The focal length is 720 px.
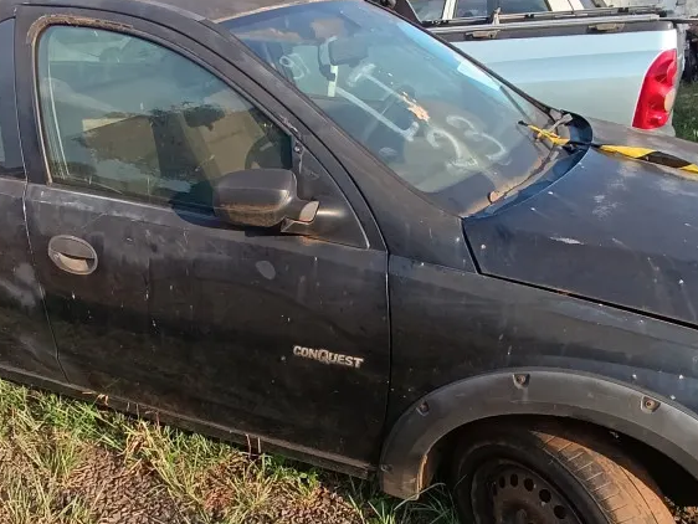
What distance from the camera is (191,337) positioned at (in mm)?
2199

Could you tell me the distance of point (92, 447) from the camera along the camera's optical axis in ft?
9.33

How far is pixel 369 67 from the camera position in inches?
97.2

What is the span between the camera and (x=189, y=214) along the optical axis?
84.2 inches

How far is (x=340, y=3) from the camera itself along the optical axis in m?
2.79

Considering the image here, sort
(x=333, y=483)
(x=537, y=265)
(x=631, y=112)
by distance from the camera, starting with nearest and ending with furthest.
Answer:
(x=537, y=265)
(x=333, y=483)
(x=631, y=112)

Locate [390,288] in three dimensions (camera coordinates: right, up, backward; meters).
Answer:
(0.11, -0.07, -1.89)

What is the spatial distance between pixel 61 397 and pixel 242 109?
5.22 feet

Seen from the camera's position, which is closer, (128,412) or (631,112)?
(128,412)

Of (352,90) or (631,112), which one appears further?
(631,112)

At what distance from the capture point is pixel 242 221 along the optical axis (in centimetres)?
189

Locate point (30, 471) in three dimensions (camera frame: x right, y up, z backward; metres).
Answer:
(-1.24, -0.82, -2.70)

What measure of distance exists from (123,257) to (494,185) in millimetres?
1139

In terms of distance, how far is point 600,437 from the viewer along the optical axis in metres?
1.85

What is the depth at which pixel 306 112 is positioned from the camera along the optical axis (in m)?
2.04

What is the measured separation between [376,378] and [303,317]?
0.87ft

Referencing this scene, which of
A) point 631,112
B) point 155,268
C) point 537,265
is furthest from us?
point 631,112

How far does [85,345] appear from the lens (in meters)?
2.43

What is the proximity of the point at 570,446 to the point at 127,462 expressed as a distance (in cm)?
176

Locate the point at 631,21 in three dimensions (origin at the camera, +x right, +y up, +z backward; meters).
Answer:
(1.76, 1.49, -4.72)

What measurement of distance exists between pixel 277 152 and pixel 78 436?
5.12 feet

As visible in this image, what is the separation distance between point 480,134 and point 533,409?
99 centimetres

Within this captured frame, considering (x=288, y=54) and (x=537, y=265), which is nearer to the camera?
(x=537, y=265)
